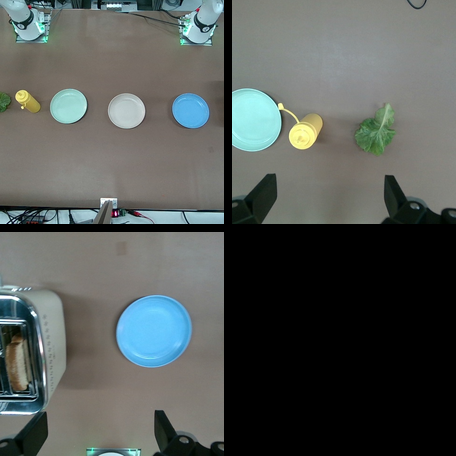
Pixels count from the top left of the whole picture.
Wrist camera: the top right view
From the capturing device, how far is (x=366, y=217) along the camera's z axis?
644mm

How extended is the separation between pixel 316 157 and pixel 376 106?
26.3 cm

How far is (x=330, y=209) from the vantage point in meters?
0.639

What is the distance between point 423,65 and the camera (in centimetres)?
56.7

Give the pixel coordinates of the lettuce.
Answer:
(376,132)

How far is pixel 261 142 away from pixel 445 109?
0.605 metres

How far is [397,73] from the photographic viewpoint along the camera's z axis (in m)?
0.571

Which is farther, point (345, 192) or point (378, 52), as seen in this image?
point (345, 192)

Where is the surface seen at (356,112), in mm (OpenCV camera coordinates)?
(39, 0, 588)

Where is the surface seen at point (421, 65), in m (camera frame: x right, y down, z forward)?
(0.240, -0.146, 0.567)

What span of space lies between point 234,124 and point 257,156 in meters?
0.128

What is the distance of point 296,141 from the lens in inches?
16.66

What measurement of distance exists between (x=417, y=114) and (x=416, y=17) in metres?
0.295

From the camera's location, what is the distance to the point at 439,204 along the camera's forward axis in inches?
25.10

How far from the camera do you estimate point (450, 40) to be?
1.827 ft

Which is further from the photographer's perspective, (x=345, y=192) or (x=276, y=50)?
(x=345, y=192)

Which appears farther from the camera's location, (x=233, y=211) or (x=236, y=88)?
(x=236, y=88)

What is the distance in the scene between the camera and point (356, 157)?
0.611 m
